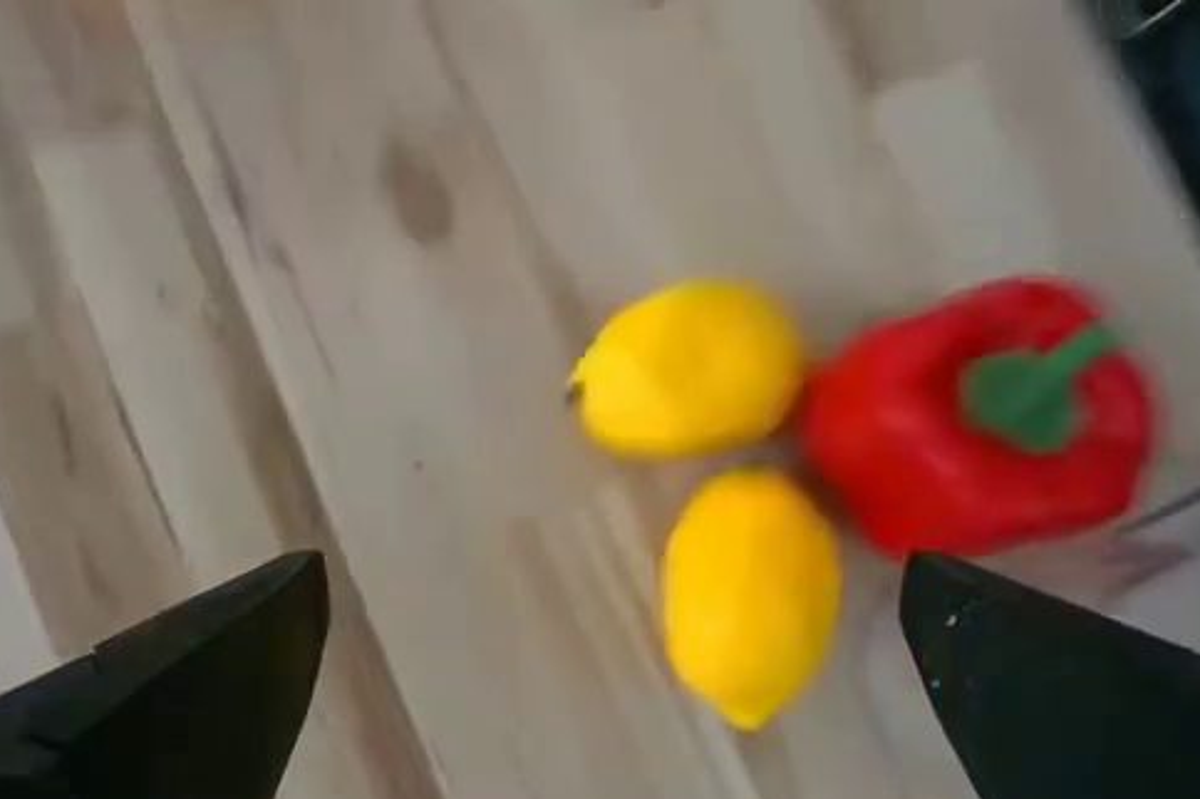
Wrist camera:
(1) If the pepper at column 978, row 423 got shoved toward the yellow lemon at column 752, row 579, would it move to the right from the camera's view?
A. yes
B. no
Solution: B
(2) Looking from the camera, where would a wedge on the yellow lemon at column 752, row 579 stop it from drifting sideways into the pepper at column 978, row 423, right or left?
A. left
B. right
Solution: B
